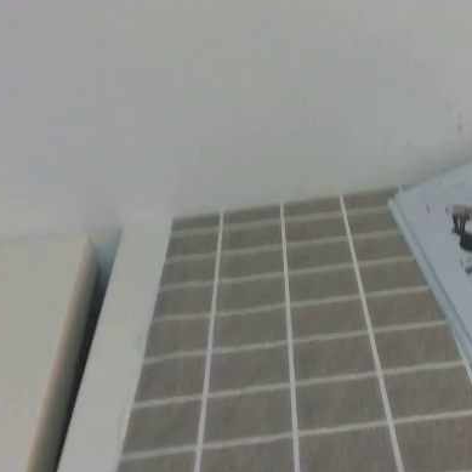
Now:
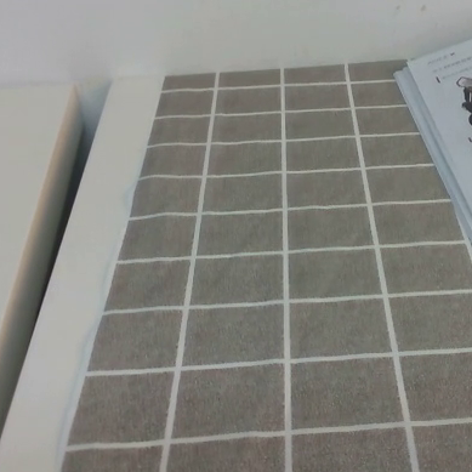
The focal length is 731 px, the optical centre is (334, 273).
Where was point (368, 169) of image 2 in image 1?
[367, 296]
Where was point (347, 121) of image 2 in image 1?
[345, 251]
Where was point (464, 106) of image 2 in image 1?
[453, 231]
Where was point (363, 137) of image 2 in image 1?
[361, 265]
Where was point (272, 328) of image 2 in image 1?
[283, 462]
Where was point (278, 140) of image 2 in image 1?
[281, 273]
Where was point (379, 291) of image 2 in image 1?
[384, 418]
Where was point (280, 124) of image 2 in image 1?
[282, 257]
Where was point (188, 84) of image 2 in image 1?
[195, 224]
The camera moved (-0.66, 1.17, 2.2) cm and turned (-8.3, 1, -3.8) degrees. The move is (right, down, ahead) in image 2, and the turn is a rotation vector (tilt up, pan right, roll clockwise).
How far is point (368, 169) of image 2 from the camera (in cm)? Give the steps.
Same point in image 1: (367, 296)
Lens distortion: small
With the camera's turn undone = (367, 296) rotated by (8.3, -1, 3.8) degrees = (356, 192)
Shift in y = 192 - 169 = 23 px
Pixels from centre = 192 - 273 = -81 px
Depth = (focal length * move down - pixels from centre * move ahead) / shift = (731 * 1.17 - (-81) * 2.2) / 23 = (855.27 - (-178.2)) / 23 = 1033.47 / 23 = 44.9 cm
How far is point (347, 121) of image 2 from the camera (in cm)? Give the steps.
Same point in image 1: (345, 251)
Lens distortion: small
With the camera's turn undone = (345, 251) rotated by (8.3, -1, 3.8) degrees = (337, 144)
Shift in y = 144 - 121 = 23 px
Pixels from centre = 144 - 273 = -129 px
Depth = (focal length * move down - pixels from centre * move ahead) / shift = (731 * 1.17 - (-129) * 2.2) / 23 = (855.27 - (-283.8)) / 23 = 1139.07 / 23 = 49.5 cm
